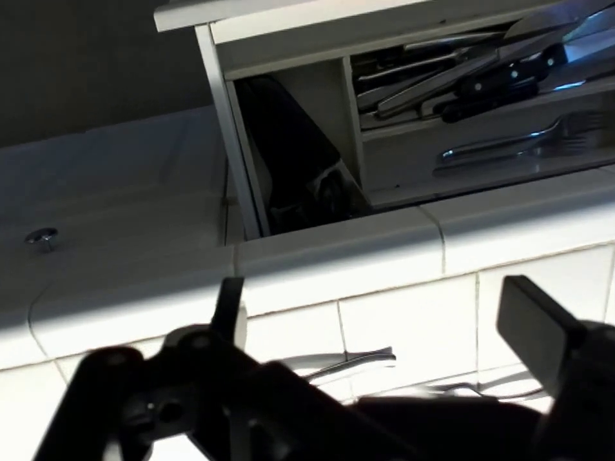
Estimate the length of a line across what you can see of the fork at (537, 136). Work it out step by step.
Real span ≈ 17.8 cm
Opposite edges: (438, 155), (604, 125)
Span in pixels = √((604 - 438)² + (155 - 125)²) = 169 px
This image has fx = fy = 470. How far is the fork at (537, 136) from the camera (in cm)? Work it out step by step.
Distance = focal length × real span / span in pixels = 470 × 17.8 / 169 = 49.5 cm
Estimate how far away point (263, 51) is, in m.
0.425
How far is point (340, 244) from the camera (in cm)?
35.9
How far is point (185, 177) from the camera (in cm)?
62.0
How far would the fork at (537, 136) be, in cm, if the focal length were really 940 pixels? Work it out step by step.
Distance = focal length × real span / span in pixels = 940 × 17.8 / 169 = 99.0 cm
